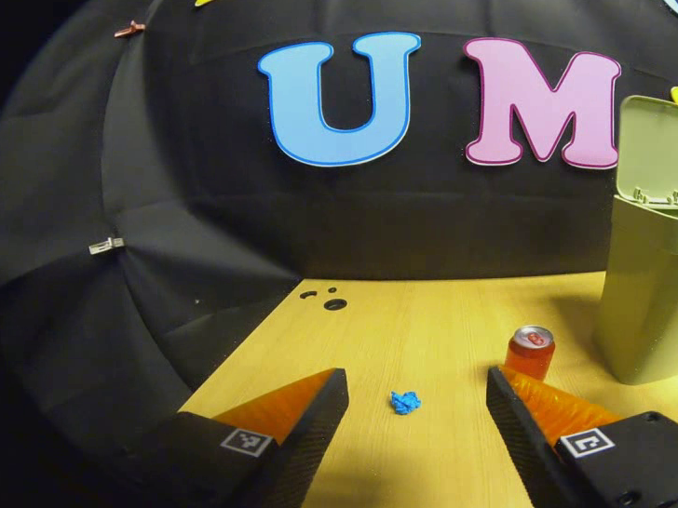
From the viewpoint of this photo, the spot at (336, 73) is 486 millimetres away.
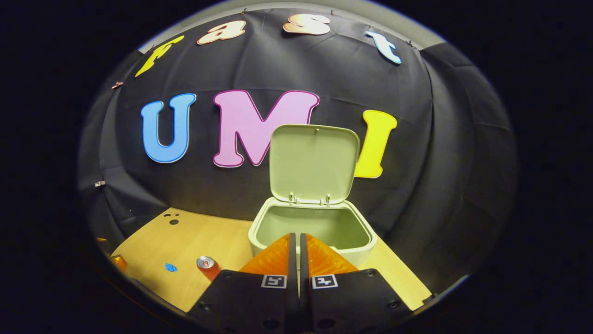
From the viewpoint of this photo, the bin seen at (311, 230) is 348 millimetres away.
